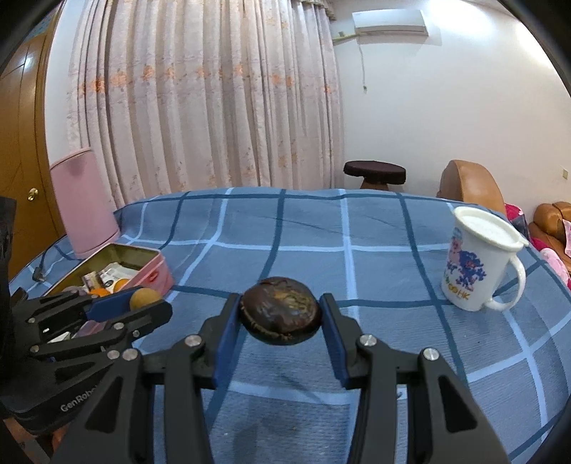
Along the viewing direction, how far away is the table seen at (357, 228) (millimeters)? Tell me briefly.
Around 319 millimeters.
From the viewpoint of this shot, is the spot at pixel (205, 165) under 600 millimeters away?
No.
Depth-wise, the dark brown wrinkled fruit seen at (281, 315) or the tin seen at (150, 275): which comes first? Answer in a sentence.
The dark brown wrinkled fruit is nearer.
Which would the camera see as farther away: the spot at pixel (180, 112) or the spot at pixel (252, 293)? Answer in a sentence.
The spot at pixel (180, 112) is further away.
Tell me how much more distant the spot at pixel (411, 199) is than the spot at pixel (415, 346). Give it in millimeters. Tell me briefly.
167 millimeters, approximately.
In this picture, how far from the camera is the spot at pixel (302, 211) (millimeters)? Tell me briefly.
About 351 millimeters from the camera.
